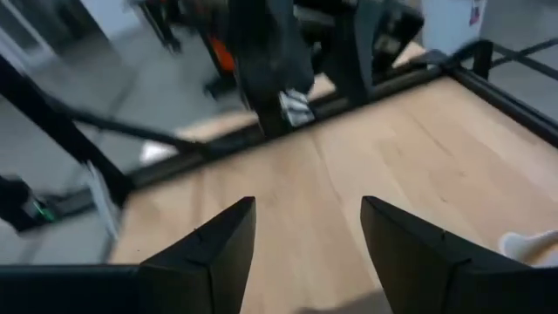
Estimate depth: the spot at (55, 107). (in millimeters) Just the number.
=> 476
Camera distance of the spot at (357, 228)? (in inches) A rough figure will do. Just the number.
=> 16
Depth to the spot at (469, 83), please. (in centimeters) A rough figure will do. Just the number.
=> 51
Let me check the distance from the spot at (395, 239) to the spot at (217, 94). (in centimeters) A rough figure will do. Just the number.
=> 277
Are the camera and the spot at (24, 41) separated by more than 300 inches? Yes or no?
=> No.
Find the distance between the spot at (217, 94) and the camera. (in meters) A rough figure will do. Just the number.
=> 2.70
